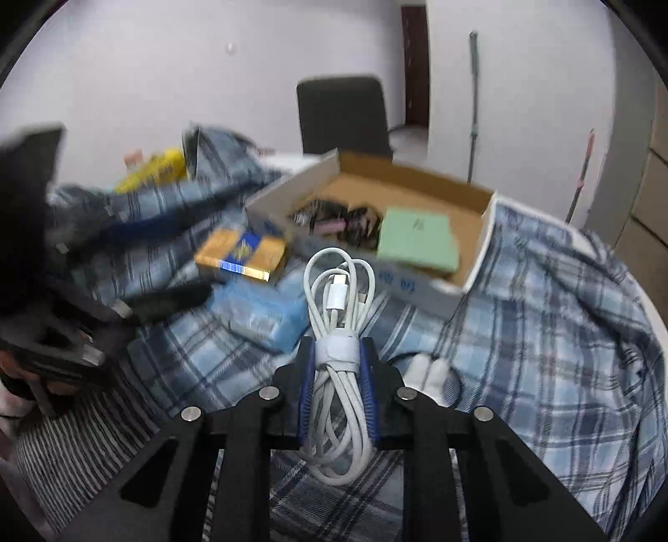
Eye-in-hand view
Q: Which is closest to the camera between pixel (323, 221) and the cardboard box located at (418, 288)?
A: The cardboard box located at (418, 288).
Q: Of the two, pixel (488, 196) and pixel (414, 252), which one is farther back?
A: Pixel (488, 196).
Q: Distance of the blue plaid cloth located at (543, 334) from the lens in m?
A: Roughly 0.169 meters.
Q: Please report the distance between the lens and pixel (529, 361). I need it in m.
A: Roughly 0.150 meters.
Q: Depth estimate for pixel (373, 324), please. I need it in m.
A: Roughly 0.199 meters.
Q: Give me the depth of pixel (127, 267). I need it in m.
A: Roughly 0.260 meters.
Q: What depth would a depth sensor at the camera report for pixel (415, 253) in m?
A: Roughly 0.208 meters.
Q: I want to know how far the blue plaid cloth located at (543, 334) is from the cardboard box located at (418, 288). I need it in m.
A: Roughly 0.132 meters.
